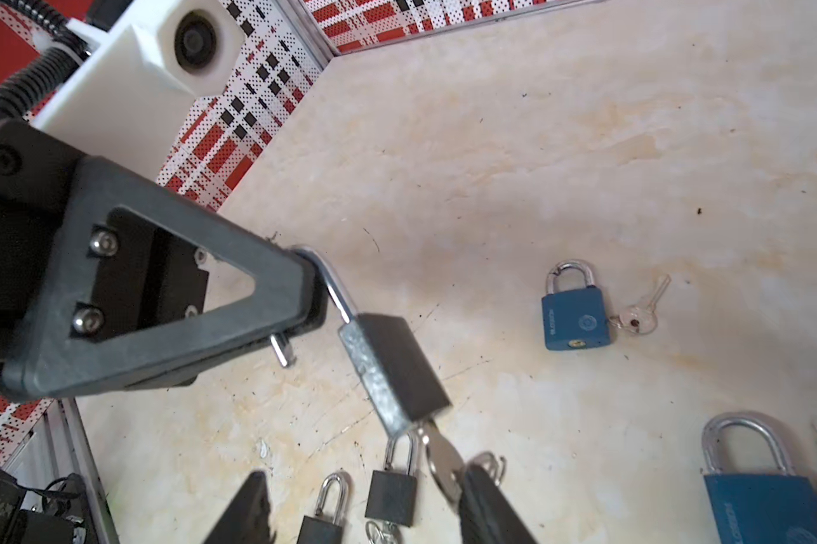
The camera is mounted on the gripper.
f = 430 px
Input: Suppose the large blue padlock at (772, 531) is pushed on its left side, camera view. Does it slide toward the small blue padlock at (575, 319)?
Output: no
Input: If you cut out the large blue padlock at (772, 531) and the small blue padlock at (575, 319) and pasted them in a row reversing their left-to-right order, which would be leftmost, the small blue padlock at (575, 319) or the large blue padlock at (772, 531)?
Output: the large blue padlock
Input: Sorting the key at (443, 461) and the dark padlock at (395, 373) by pixel row counted from the top, smallest first, which ends up first in the list: the key at (443, 461) or the dark padlock at (395, 373)?
Output: the dark padlock
Input: Reading the picture upward from its lower edge, which comes last, the small blue padlock at (575, 319) or the large blue padlock at (772, 531)?
Output: the small blue padlock
Input: If the lens is focused on the small blue padlock at (575, 319), should I tell the photographer to turn the focus nearer or farther to sharpen the dark padlock at (395, 373)?
Output: nearer
Input: If a photographer sorted just the small blue padlock at (575, 319) and the dark padlock at (395, 373) into near and far layers, would the dark padlock at (395, 373) go in the foreground or the background?
Output: the foreground
